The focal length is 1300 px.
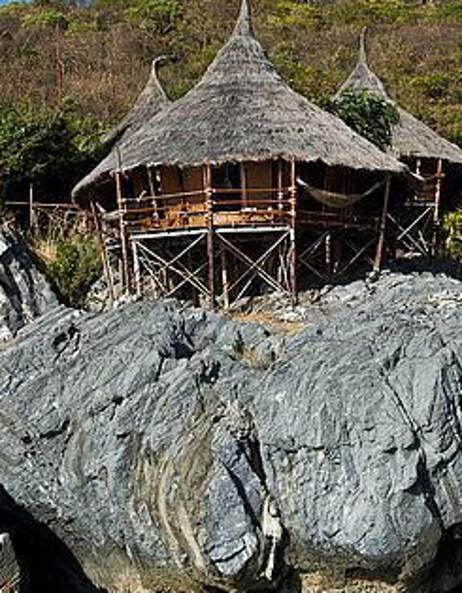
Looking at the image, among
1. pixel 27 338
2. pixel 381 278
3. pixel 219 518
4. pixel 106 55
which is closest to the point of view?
pixel 219 518

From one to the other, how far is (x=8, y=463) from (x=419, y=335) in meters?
6.16

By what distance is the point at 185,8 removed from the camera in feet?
213

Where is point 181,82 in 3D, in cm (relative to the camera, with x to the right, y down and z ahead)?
(-192, -837, 5092)

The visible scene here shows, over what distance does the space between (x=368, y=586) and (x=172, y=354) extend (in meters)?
4.39

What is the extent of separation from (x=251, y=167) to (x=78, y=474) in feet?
27.0

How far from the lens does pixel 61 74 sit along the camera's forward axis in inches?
2143

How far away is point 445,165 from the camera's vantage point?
32.1 meters

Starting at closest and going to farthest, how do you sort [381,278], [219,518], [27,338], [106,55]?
[219,518], [27,338], [381,278], [106,55]

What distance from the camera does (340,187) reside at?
84.3ft

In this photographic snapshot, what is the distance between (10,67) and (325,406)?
40521 mm

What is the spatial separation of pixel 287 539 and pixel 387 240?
10.9 meters

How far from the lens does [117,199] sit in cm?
2550

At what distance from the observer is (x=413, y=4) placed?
239 ft

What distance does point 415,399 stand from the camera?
17243 mm

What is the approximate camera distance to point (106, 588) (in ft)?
59.5

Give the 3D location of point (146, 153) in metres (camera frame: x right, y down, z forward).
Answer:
(-1.57, -2.63, 24.15)

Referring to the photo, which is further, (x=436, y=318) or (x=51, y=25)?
(x=51, y=25)

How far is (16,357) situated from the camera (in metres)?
19.8

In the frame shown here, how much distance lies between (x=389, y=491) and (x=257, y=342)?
152 inches

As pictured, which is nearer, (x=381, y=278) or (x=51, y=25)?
(x=381, y=278)

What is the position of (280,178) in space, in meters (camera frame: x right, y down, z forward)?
(0.90, -2.16, 23.78)

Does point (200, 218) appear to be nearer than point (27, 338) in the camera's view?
No
